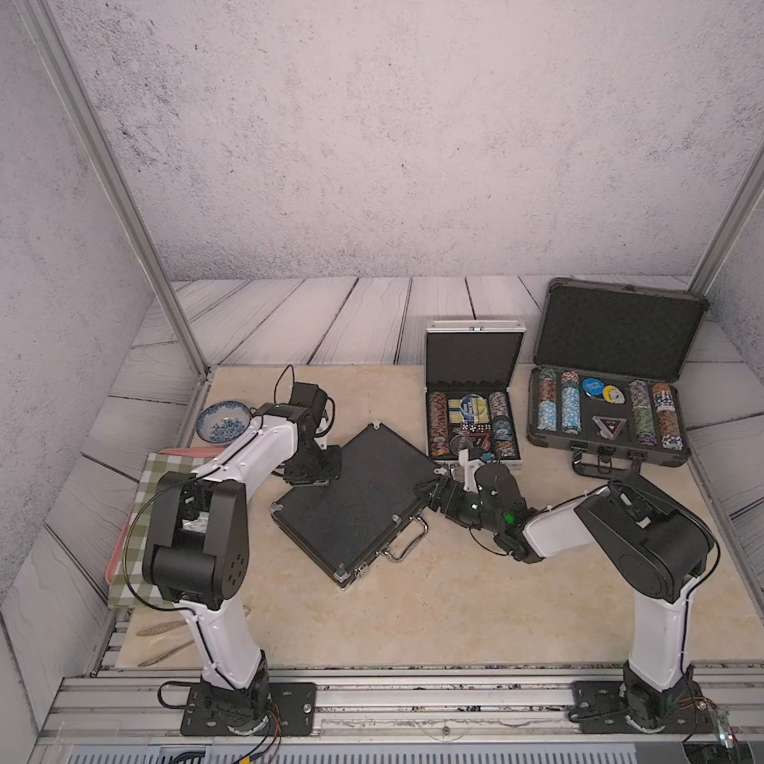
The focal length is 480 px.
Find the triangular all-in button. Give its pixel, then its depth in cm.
(610, 428), 104.9 cm
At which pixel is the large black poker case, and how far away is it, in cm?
(609, 377), 112.6 cm
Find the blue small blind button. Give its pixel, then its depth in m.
(593, 387), 1.109 m
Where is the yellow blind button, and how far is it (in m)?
(610, 393), 1.103 m
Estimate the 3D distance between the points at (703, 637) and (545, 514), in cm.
40.7
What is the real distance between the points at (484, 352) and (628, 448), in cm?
36.4
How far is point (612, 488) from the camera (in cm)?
59.9
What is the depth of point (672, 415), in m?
1.048
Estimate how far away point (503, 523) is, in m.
0.781
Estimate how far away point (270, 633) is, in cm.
82.4
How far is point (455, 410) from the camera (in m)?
1.105
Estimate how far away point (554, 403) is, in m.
1.077
